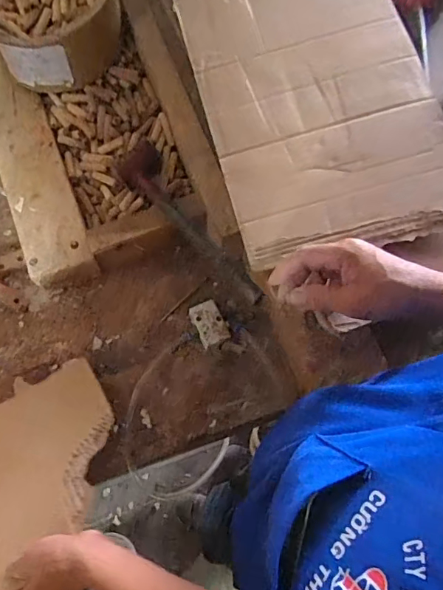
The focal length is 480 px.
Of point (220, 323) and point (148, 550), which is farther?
point (148, 550)

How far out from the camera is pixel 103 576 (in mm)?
463

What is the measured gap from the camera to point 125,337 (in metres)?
0.735

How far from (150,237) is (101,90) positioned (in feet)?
0.911

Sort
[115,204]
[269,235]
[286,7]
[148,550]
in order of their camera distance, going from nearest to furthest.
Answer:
[269,235] → [286,7] → [115,204] → [148,550]

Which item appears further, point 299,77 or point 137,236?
point 137,236

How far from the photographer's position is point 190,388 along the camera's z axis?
0.731 meters

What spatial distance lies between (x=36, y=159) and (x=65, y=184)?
0.204ft

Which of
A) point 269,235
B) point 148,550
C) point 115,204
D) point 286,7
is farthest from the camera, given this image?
point 148,550

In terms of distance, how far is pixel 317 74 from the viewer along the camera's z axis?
2.131ft

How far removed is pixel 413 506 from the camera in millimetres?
230

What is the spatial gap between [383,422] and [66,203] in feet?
1.933

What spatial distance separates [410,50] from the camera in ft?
2.158

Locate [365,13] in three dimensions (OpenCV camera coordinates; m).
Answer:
(0.182, -0.359, 0.671)

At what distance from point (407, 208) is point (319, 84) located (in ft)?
0.651

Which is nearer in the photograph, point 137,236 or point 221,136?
point 221,136

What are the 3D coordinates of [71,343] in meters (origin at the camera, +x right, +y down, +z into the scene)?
(-0.238, 0.079, 0.730)

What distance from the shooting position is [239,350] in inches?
25.04

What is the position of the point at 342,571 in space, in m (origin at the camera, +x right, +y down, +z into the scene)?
(0.060, 0.139, 0.231)

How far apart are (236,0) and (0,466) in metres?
0.726

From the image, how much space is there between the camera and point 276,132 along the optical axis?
2.084ft

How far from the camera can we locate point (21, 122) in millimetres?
792

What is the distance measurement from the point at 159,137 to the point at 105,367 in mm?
375
